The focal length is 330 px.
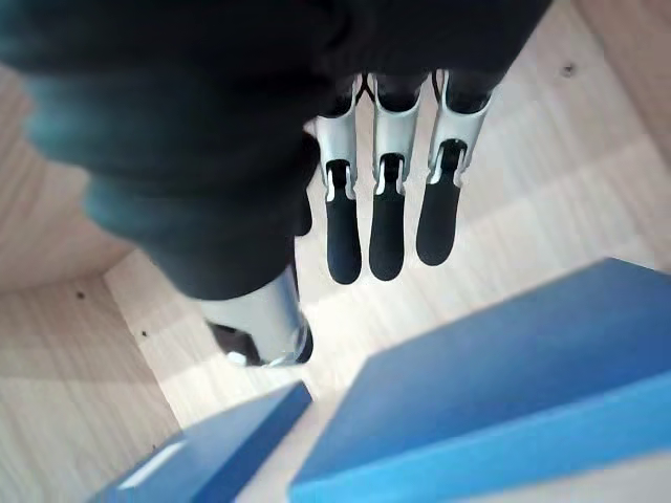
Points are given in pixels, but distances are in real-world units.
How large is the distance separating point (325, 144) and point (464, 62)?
70 millimetres

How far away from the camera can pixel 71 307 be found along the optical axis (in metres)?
0.508

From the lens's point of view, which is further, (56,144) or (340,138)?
(340,138)

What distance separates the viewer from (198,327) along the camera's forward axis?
514mm

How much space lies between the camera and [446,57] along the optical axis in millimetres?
66

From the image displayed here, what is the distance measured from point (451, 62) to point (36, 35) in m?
0.069

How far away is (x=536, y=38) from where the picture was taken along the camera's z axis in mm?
316

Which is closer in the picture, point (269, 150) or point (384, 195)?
point (269, 150)

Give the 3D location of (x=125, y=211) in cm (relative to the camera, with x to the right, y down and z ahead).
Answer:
(-3.7, -1.1, 6.4)

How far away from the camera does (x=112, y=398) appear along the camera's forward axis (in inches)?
19.35

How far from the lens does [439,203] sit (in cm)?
14.0

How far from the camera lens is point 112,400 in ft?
1.610

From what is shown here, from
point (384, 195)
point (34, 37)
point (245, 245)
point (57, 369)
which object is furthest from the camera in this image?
point (57, 369)

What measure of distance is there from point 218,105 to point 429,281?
1.151 feet

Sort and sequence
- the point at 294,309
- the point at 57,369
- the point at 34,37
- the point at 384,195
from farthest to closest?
the point at 57,369 → the point at 384,195 → the point at 294,309 → the point at 34,37

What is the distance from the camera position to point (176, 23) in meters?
0.043

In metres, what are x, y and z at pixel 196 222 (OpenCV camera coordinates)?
(-0.025, -0.009, 0.066)

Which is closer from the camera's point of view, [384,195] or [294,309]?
[294,309]

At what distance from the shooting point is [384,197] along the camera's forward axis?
0.145 m

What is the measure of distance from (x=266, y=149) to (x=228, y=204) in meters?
0.013

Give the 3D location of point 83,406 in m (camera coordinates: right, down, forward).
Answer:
(-0.327, 0.192, 0.460)
